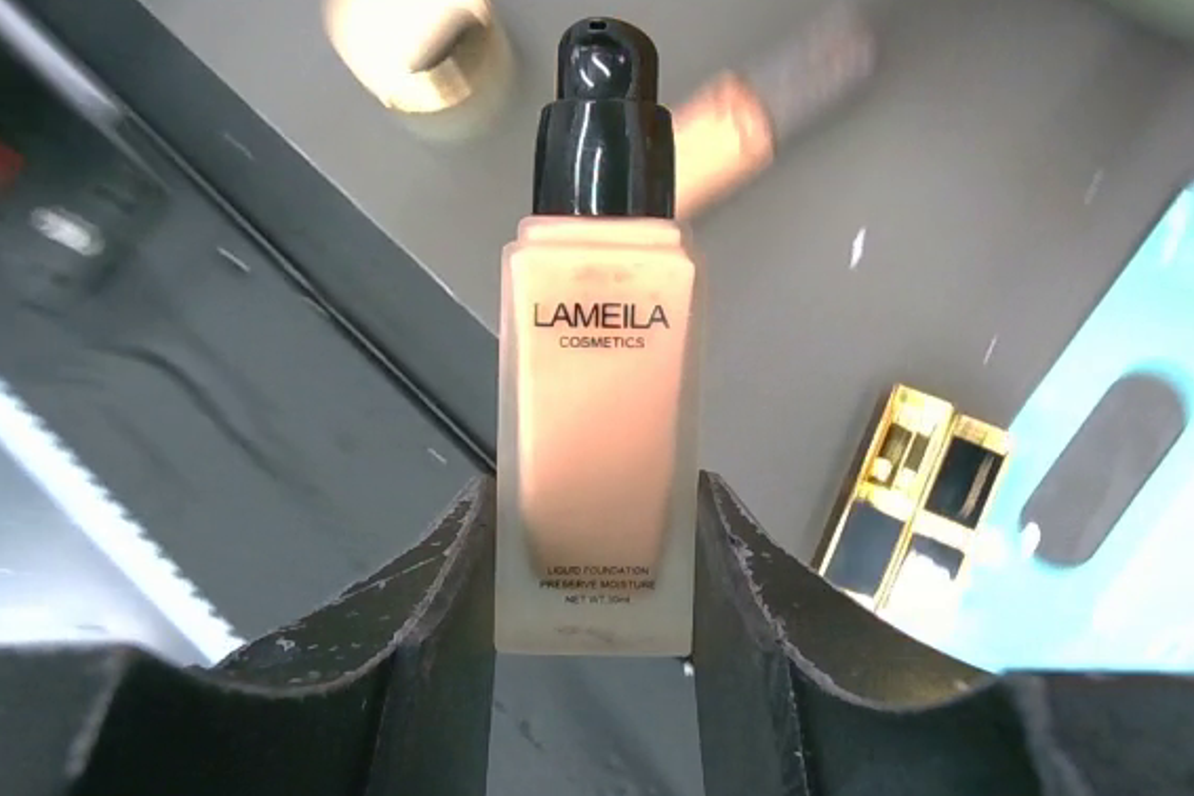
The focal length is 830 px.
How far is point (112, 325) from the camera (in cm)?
34.0
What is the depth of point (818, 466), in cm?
31.5
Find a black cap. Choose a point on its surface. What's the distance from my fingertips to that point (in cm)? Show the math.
Where the fingertips would meet: pixel (600, 492), depth ≈ 14.9 cm
Black cap: pixel (605, 135), depth ≈ 12.9 cm
Ahead = object depth - fingertip depth = 12.9 - 14.9 = -2.0 cm
Right of the fingertips ≈ 0.1 cm
Down from the fingertips ≈ -5.8 cm
Straight-line distance = √(ahead² + right² + down²) = √((-2.0)² + 0.1² + (-5.8)²) = 6.1 cm
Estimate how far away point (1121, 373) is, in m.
0.31
